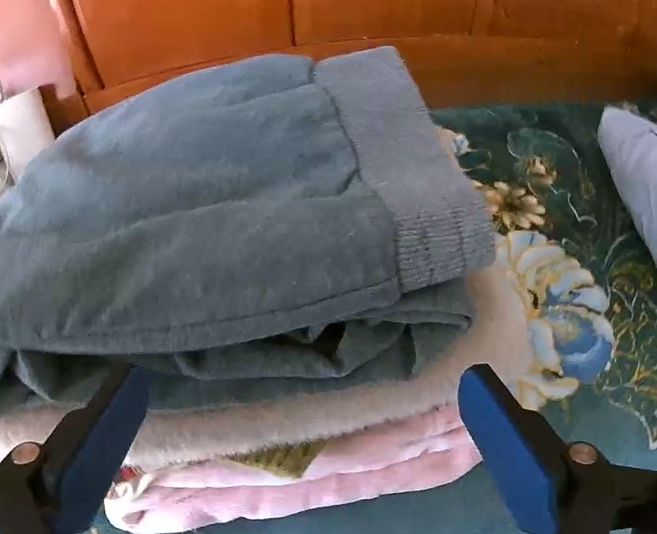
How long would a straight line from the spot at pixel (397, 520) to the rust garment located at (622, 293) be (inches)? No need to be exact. This photo doesn't show any rust garment.
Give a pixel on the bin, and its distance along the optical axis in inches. No bin in view, so I can't say.
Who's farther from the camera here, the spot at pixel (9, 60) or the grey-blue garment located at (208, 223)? The spot at pixel (9, 60) is further.
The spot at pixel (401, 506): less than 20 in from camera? yes
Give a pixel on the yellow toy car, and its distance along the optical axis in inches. The camera can't see the yellow toy car from here.
